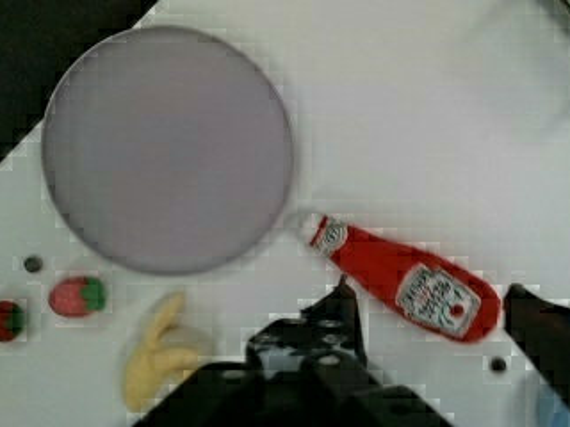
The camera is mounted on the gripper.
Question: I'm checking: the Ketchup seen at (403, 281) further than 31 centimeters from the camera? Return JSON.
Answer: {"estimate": true}

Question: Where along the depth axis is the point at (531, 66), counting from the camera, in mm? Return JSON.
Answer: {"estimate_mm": 541}

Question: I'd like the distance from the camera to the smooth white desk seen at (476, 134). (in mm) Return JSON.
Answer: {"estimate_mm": 545}

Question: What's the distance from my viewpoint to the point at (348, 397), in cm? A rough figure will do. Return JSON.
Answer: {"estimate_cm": 9}

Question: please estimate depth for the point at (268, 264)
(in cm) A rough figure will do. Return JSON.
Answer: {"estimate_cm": 56}

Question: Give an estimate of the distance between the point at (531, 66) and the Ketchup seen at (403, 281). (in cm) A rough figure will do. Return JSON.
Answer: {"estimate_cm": 26}

